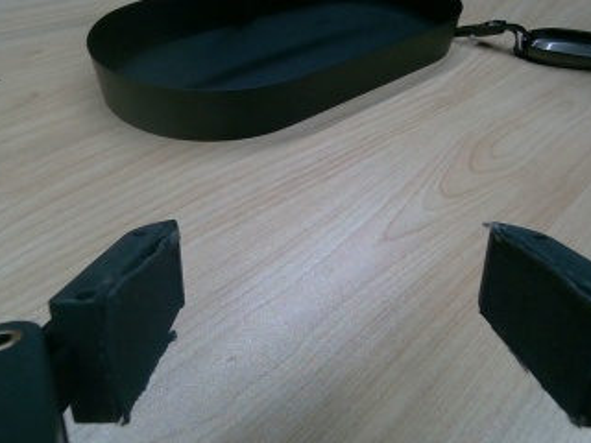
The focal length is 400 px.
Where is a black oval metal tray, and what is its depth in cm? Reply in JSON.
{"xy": [218, 69], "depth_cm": 28.6}
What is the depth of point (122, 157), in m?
0.217
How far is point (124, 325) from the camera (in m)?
0.070
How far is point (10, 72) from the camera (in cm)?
27.9
